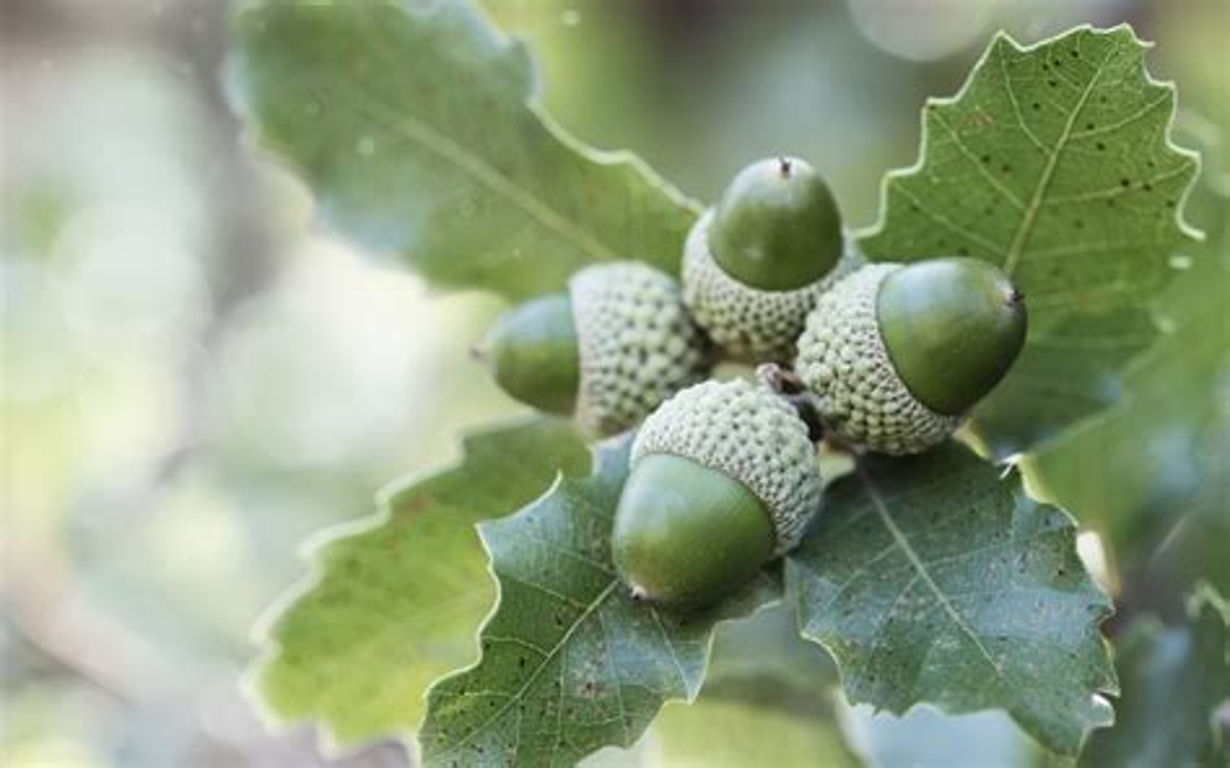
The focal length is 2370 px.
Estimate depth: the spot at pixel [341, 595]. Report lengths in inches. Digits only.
10.7
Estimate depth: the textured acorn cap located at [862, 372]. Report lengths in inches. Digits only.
9.1
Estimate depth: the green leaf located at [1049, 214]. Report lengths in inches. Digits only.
9.5
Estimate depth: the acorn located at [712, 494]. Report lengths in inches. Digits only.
8.9
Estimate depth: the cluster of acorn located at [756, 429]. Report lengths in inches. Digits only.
9.1
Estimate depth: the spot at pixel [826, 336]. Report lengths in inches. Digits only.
9.3
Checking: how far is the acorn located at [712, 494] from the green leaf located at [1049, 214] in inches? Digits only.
1.9
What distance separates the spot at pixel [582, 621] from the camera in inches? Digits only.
8.9
